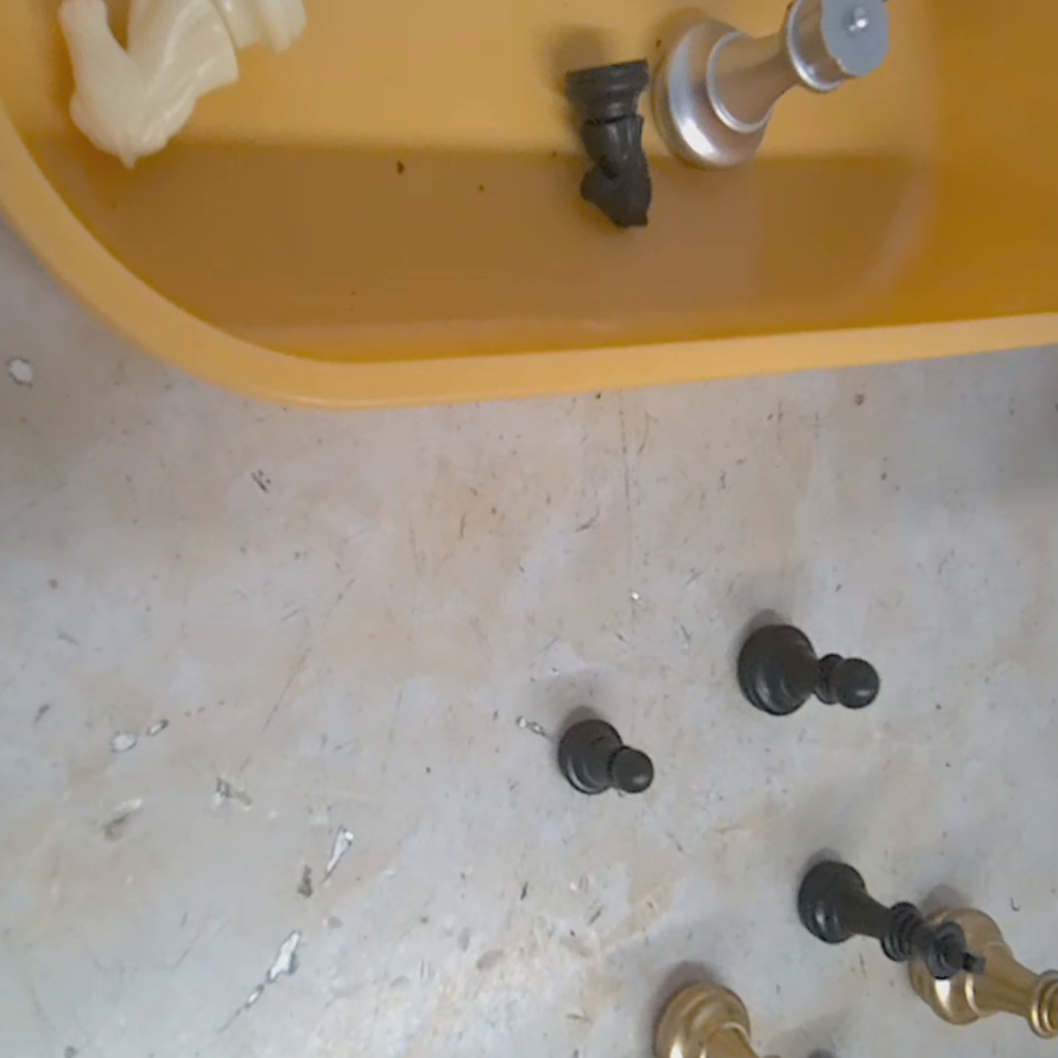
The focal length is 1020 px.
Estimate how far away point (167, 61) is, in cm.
16.9
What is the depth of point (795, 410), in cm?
25.2
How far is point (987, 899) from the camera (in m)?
0.292
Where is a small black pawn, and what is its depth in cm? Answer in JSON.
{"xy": [787, 672], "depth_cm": 24.0}
